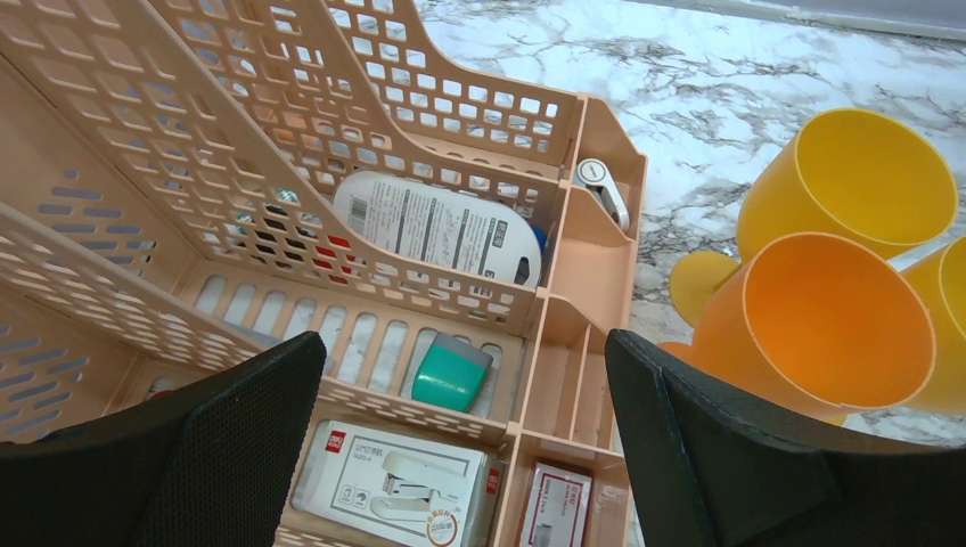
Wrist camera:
Going 50 millimetres along the direction the fingers point: short of the peach organizer located at (x=196, y=114) still? Reply YES or NO.
Answer:
YES
How far from the tips of my gripper is the stapler box located at (x=407, y=489)? Report lengths in mm. Reply in plain English.
Answer:
The stapler box located at (x=407, y=489) lies roughly 154 millimetres from the fingertips.
Identify whether the peach organizer located at (x=196, y=114) is left or right of the gripper in the image. Reply in plain English.
Answer:
The peach organizer located at (x=196, y=114) is positioned to the gripper's left.
